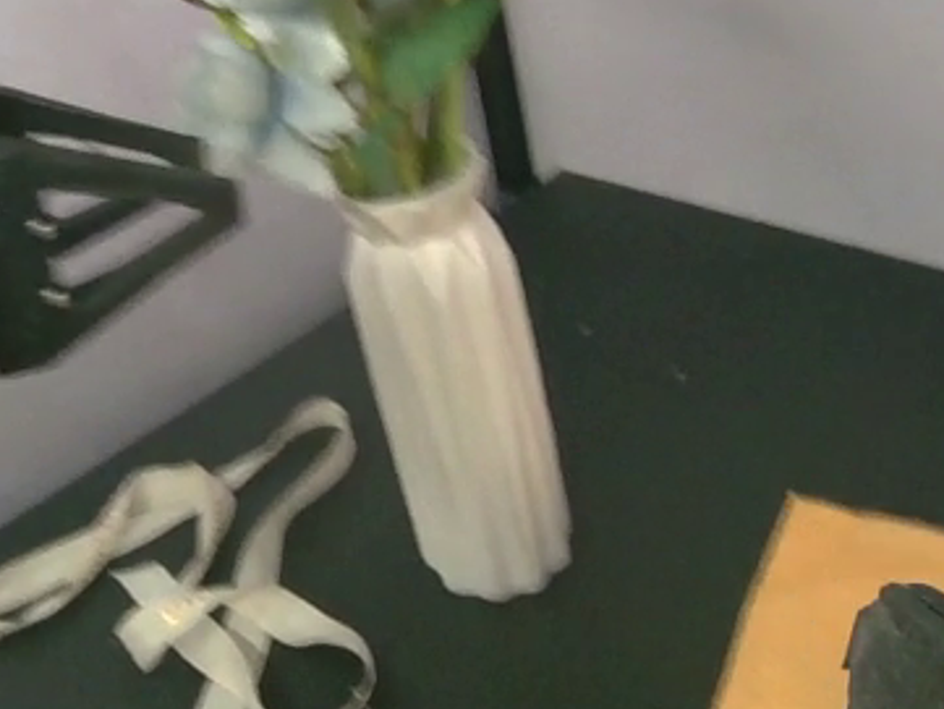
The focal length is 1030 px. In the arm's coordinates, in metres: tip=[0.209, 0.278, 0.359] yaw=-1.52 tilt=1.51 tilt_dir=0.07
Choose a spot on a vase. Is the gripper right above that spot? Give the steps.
Vase: at (461, 391)
Where the gripper would land: below the picture
Error right in the picture ≈ -0.005 m
Error up in the picture ≈ 0.324 m
Picture right, in the arm's axes = (cos(yaw), sin(yaw)) = (cos(-1.52), sin(-1.52)) = (0.051, -0.999)
Picture up, in the arm's axes = (-sin(yaw), cos(yaw)) = (0.999, 0.051)
Move = error right × picture right + error up × picture up = -0.005 × (0.051, -0.999) + 0.324 × (0.999, 0.051) = (0.323, 0.022) m
Goal = tip + move = (0.209, 0.278) + (0.323, 0.022) = (0.532, 0.300) m
Distance to move = √(0.323² + 0.022²) = 0.324 m
Lined up (within 0.02 m)? 0.324 ≥ 0.02, so no
